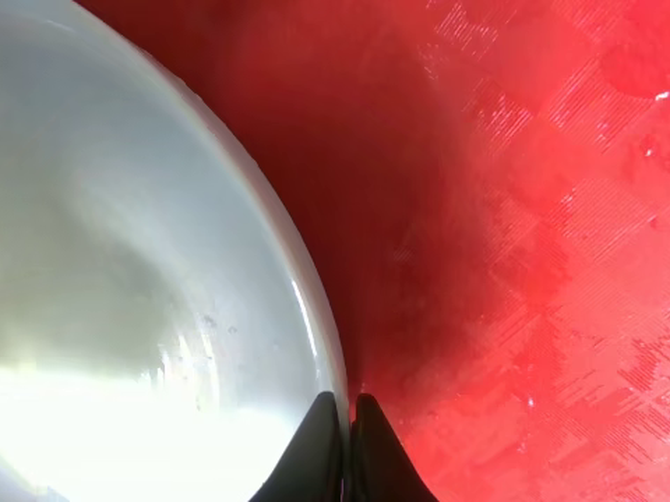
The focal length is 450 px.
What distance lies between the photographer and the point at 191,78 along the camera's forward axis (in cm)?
9.2

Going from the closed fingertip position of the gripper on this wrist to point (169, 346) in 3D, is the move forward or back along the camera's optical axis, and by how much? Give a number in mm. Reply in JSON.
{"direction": "forward", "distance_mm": 20}

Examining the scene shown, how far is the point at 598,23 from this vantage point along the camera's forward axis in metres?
0.07

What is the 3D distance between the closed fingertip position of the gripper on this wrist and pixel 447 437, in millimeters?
24

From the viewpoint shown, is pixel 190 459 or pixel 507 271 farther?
pixel 190 459

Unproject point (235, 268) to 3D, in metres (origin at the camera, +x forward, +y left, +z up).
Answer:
(0.101, 0.022, -0.004)

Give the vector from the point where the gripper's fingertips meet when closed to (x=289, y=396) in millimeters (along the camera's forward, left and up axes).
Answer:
(12, 13, 0)

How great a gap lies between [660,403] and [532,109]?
0.06 metres

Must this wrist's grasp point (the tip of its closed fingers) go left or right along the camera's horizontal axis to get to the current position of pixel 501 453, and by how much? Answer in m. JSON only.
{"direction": "right", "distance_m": 0.034}

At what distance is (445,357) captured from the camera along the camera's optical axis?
0.09 m

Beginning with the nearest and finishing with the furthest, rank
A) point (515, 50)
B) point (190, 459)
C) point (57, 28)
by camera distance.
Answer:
1. point (515, 50)
2. point (57, 28)
3. point (190, 459)

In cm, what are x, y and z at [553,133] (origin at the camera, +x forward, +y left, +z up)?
(7.3, -3.6, 1.9)

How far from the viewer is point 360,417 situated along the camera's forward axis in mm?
79

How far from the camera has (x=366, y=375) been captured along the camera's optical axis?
3.96 inches

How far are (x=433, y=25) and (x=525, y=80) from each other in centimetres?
1.8

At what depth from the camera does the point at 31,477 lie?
14.8 centimetres

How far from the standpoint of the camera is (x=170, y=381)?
11.9 centimetres

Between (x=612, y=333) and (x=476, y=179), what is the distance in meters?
0.04

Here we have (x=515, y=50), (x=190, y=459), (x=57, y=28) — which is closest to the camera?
(x=515, y=50)

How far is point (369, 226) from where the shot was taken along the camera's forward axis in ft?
0.29

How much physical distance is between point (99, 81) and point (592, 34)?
0.311 ft

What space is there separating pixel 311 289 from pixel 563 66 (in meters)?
0.06

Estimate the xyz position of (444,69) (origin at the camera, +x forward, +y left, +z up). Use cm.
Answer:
(7.5, -1.8, 3.1)

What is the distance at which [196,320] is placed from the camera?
0.358 ft

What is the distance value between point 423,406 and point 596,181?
57 mm

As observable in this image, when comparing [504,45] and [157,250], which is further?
[157,250]
